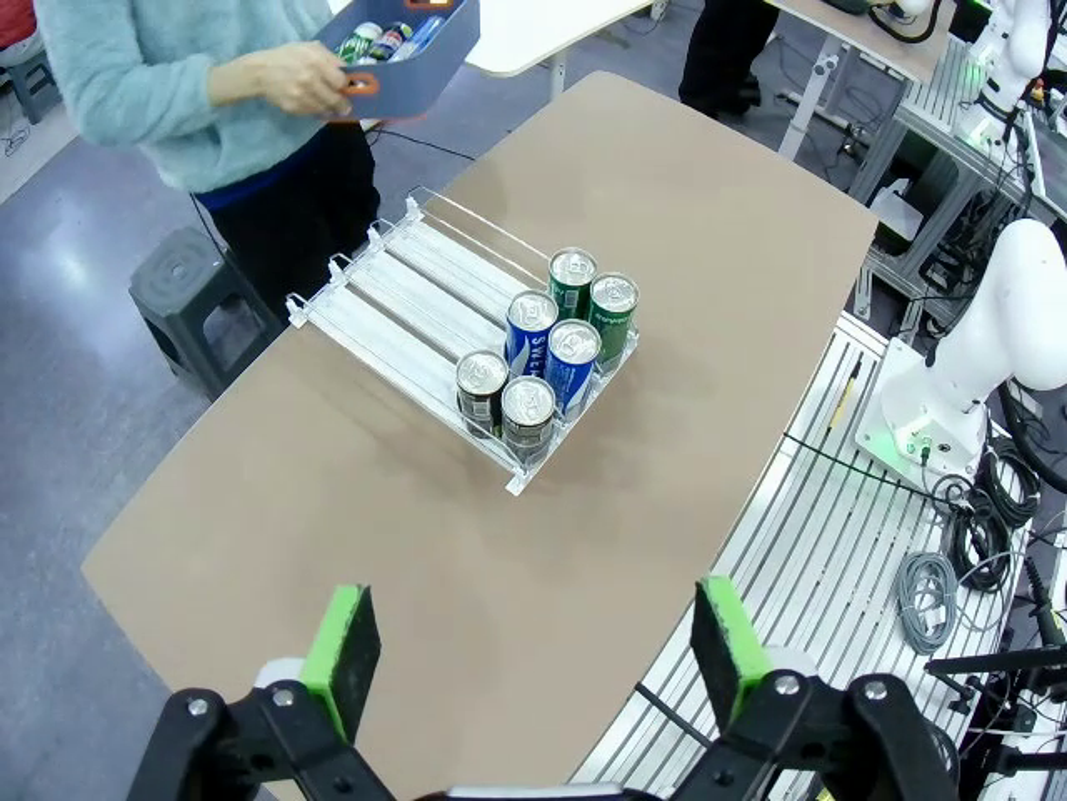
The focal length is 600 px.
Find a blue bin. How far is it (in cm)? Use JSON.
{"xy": [387, 90], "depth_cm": 66.3}
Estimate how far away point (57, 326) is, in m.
1.712
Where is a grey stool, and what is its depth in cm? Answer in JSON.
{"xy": [184, 282], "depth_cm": 132.5}
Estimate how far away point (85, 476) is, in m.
1.479
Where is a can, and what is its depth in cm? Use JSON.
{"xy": [572, 341], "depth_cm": 58.4}
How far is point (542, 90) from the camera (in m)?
2.381
